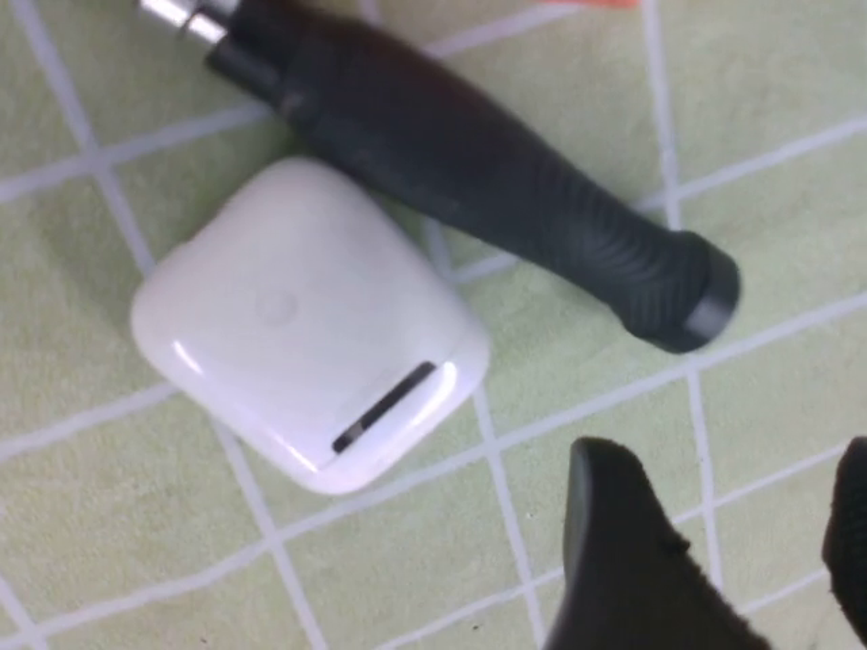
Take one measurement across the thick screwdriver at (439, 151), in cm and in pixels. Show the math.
Real size: about 2.2 cm
Endpoints: (406, 203), (479, 91)
Size in pixels = sqrt((479 - 406)^2 + (203 - 91)^2) = 134 px
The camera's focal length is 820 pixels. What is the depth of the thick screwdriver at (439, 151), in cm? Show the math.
Distance from the camera = focal length * real size / size in pixels = 820 * 2.2 / 134 = 13.5 cm
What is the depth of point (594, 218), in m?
0.143
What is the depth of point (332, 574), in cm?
17.0
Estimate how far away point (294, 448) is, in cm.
13.6
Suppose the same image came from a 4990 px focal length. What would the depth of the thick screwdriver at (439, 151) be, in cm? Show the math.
Distance from the camera = focal length * real size / size in pixels = 4990 * 2.2 / 134 = 81.9 cm
